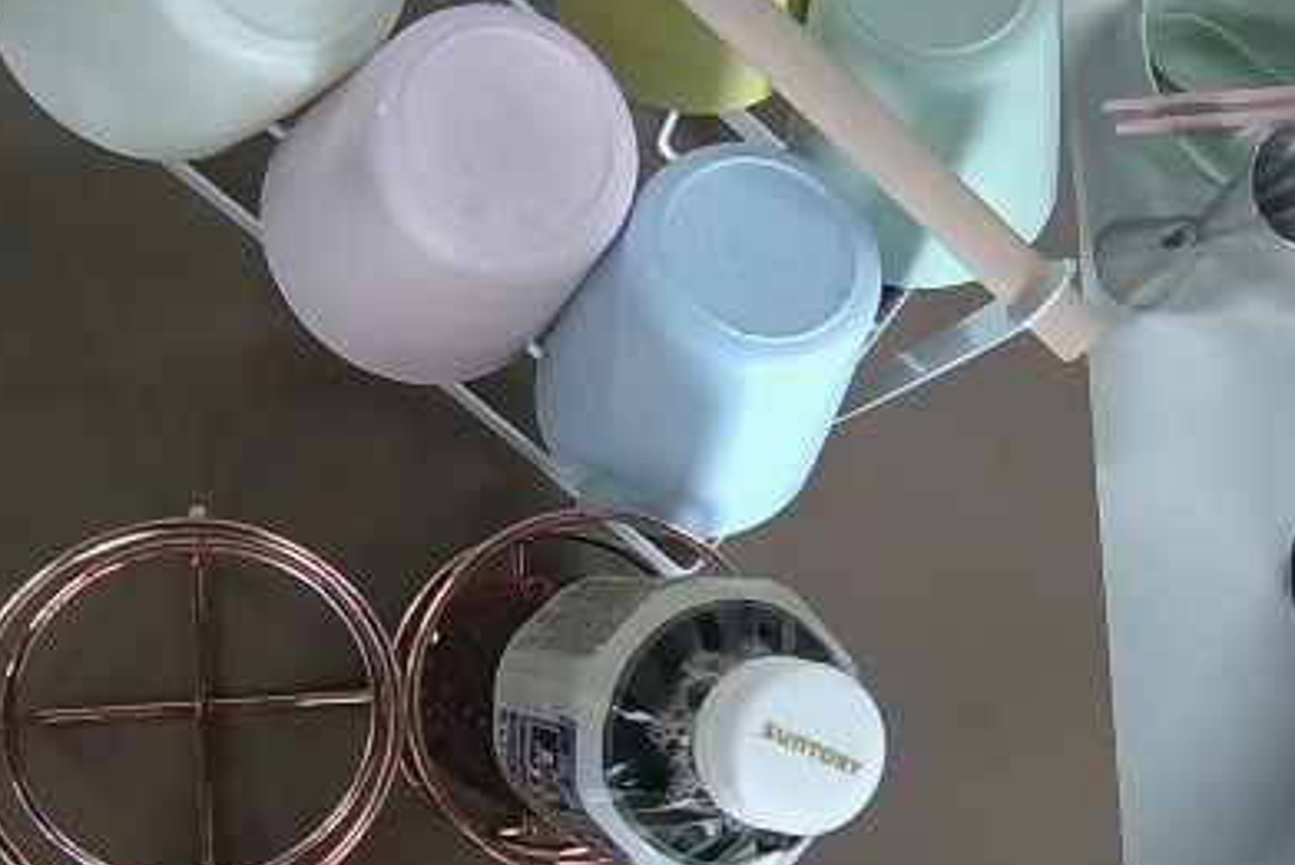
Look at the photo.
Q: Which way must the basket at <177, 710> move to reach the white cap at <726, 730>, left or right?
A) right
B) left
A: A
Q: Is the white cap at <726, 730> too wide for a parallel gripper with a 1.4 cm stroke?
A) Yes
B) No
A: A
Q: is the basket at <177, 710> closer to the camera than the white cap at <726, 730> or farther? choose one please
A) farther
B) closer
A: A
